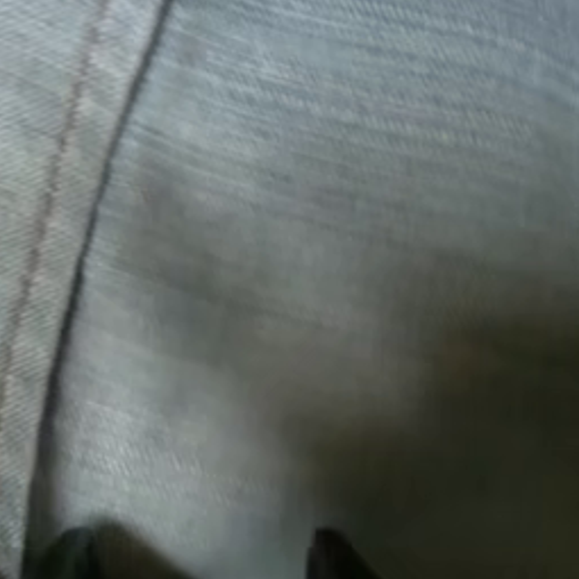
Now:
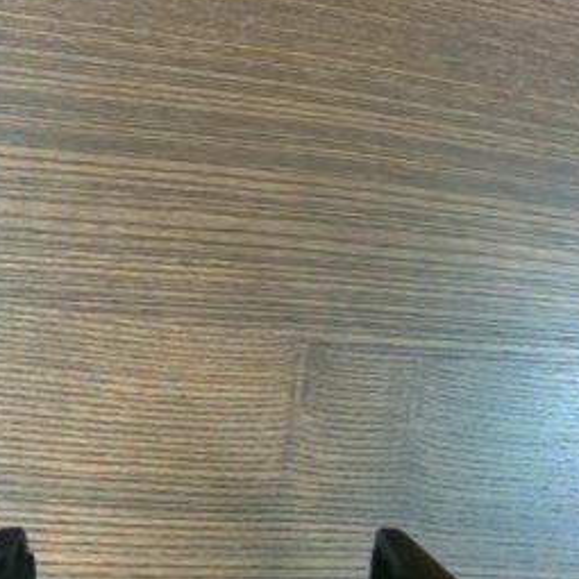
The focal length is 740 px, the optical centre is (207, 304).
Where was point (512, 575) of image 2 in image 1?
out of view
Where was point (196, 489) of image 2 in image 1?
out of view
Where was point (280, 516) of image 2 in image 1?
out of view
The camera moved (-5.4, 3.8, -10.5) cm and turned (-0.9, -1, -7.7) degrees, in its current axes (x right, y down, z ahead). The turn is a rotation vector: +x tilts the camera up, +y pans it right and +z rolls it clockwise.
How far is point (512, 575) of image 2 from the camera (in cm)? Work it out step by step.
Match in image 1: out of view, so can't triangulate
Depth ≈ 22.4 cm
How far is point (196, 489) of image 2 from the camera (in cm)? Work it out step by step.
Match in image 1: out of view, so can't triangulate
Depth ≈ 20.2 cm
